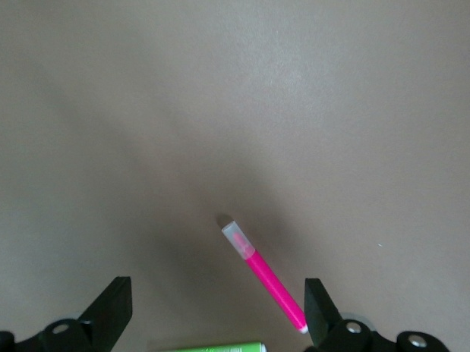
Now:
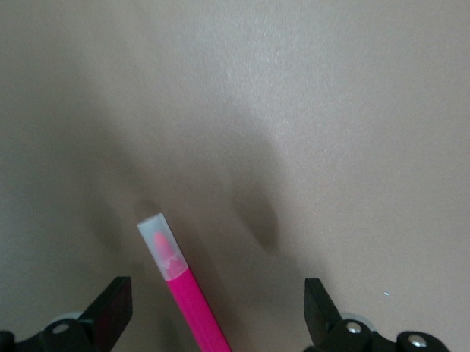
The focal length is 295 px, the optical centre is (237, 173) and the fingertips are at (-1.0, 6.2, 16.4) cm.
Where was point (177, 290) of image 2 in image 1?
[252, 265]
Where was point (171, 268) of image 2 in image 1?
[246, 251]
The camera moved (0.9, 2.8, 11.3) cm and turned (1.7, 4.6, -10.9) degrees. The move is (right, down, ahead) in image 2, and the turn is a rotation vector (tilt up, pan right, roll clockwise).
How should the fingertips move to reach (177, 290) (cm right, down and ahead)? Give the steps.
In image 1: (252, 265)
Lens distortion: small
With the camera's turn undone = (252, 265) rotated by (-1.7, -4.6, 10.9) degrees = (210, 274)
Shift in x = 210 − 177 = 33 px
Pixels from centre = 210 − 237 = -27 px
Depth = (focal length × move right − pixels from centre × move ahead) ÷ shift = (295 × 0.9 − (-27) × 11.3) ÷ 33 = (265.5 − (-305.1)) ÷ 33 = 570.6 ÷ 33 = 17.3 cm
Right of the camera = (x − centre x) × depth ÷ focal length = (177 − 237) × 17.3 ÷ 295 = -3.5 cm
Down from the camera = (y − centre y) × depth ÷ focal length = (290 − 173) × 17.3 ÷ 295 = 6.9 cm
From the fingertips = (right, down, depth) − fingertips = (-3.5, 6.9, 17.3) − (-1.0, 6.2, 16.4) = (-2.5, 0.7, 0.9) cm
If I closed now, would that point be between the fingertips? maybe
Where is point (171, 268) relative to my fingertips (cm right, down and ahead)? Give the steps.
In image 1: (246, 251)
Lens distortion: small
With the camera's turn undone = (246, 251) rotated by (-1.7, -4.6, 10.9) degrees = (206, 259)
Shift in x = 206 − 171 = 35 px
Pixels from centre = 206 − 237 = -31 px
Depth = (focal length × move right − pixels from centre × move ahead) ÷ shift = (295 × 0.9 − (-31) × 11.3) ÷ 35 = (265.5 − (-350.3)) ÷ 35 = 615.8 ÷ 35 = 17.6 cm
Right of the camera = (x − centre x) × depth ÷ focal length = (171 − 237) × 17.6 ÷ 295 = -3.9 cm
Down from the camera = (y − centre y) × depth ÷ focal length = (268 − 173) × 17.6 ÷ 295 = 5.7 cm
From the fingertips = (right, down, depth) − fingertips = (-3.9, 5.7, 17.6) − (-1.0, 6.2, 16.4) = (-2.9, -0.5, 1.2) cm
If I closed now, would that point be between the fingertips? maybe
